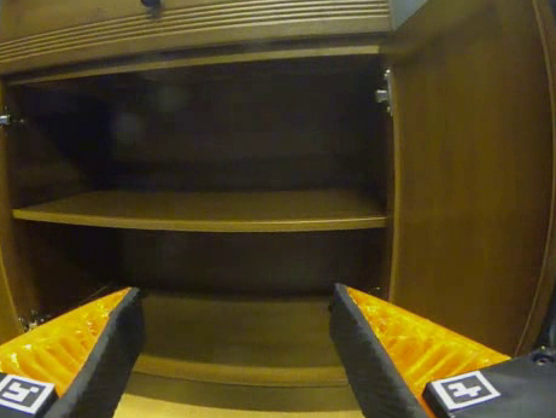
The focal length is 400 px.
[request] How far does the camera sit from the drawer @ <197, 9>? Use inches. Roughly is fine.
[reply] 16 in
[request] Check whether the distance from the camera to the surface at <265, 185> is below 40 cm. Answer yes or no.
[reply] no
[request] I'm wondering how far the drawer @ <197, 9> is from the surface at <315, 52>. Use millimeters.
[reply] 158 mm
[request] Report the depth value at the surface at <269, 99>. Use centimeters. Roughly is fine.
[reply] 77 cm
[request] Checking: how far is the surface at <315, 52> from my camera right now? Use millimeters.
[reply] 402 mm
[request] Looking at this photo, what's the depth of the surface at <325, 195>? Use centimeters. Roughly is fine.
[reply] 66 cm
